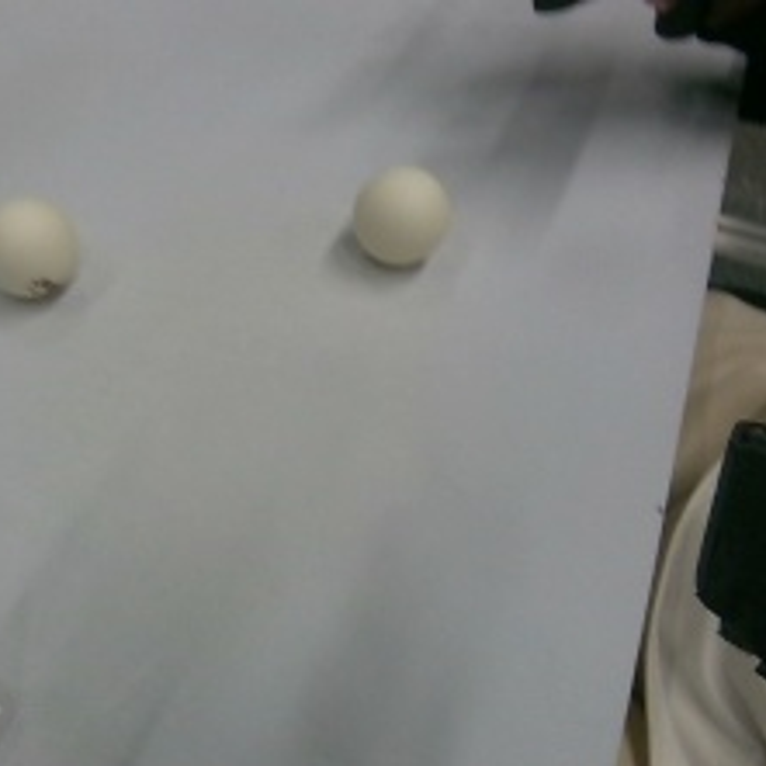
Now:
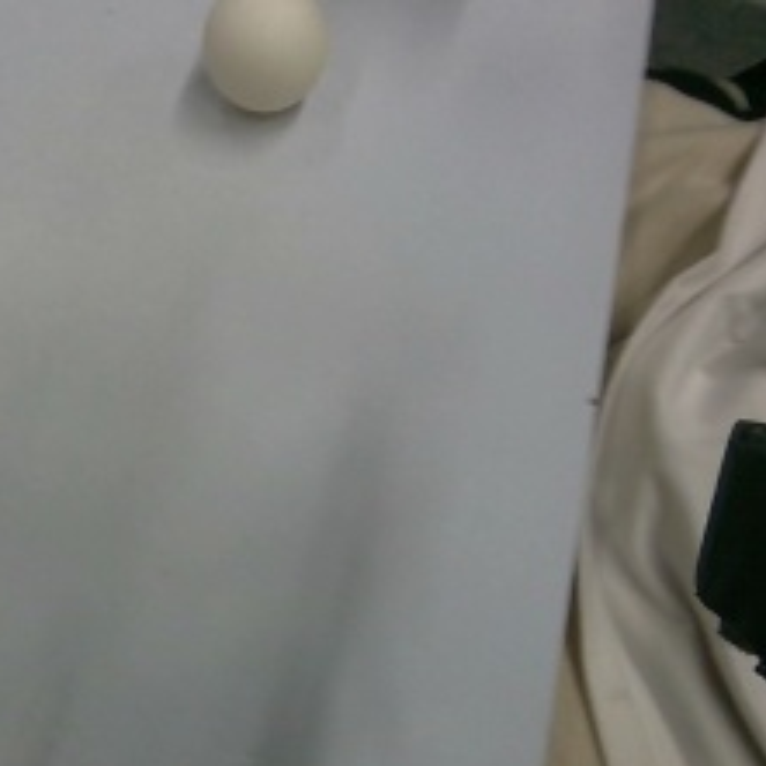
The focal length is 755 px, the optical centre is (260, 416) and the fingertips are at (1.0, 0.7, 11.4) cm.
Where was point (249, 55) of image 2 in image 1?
[387, 216]
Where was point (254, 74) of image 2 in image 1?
[389, 231]
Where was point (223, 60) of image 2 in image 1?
[366, 220]
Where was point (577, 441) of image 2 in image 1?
[644, 548]
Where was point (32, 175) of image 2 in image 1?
[207, 288]
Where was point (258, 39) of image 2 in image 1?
[396, 204]
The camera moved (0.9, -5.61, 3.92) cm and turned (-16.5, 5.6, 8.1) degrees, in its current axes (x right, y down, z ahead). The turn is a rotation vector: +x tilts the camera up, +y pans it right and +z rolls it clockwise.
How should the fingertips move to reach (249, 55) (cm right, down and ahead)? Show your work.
In image 1: (387, 216)
Lens distortion: small
Without the rotation = (387, 216) rotated by (16.5, -5.6, -8.1) degrees = (274, -53)
Parallax in y = -53 - 55 = -108 px
Pixels from centre = -53 - 416 = -469 px
Depth = (focal length · move down - pixels from centre · move ahead) / parallax = (755 · (-5.61) - (-469) · 3.92) / (-108) = (-4235.55 - (-1838.48)) / (-108) = -2397.07 / (-108) = 22.2 cm
Right of the camera = (x - centre x) · depth / focal length = (249 - 260) · 22.2 / 755 = -0.3 cm
Down from the camera = (y - centre y) · depth / focal length = (55 - 416) · 22.2 / 755 = -10.6 cm
From the fingertips = (right, down, depth) - fingertips = (-0.3, -10.6, 22.2) - (1.0, 0.7, 11.4) = (-1.3, -11.3, 10.8) cm
Between the fingers? no
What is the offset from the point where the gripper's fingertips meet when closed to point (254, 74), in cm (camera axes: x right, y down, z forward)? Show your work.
In image 1: (389, 231)
Lens distortion: small
Without the rotation = (389, 231) rotated by (16.5, -5.6, -8.1) degrees = (278, -34)
Parallax in y = -34 - 74 = -108 px
Pixels from centre = -34 - 416 = -450 px
Depth = (focal length · move down - pixels from centre · move ahead) / parallax = (755 · (-5.61) - (-450) · 3.92) / (-108) = (-4235.55 - (-1764)) / (-108) = -2471.55 / (-108) = 22.9 cm
Right of the camera = (x - centre x) · depth / focal length = (254 - 260) · 22.9 / 755 = -0.2 cm
Down from the camera = (y - centre y) · depth / focal length = (74 - 416) · 22.9 / 755 = -10.4 cm
From the fingertips = (right, down, depth) - fingertips = (-0.2, -10.4, 22.9) - (1.0, 0.7, 11.4) = (-1.2, -11.1, 11.5) cm
Between the fingers? no
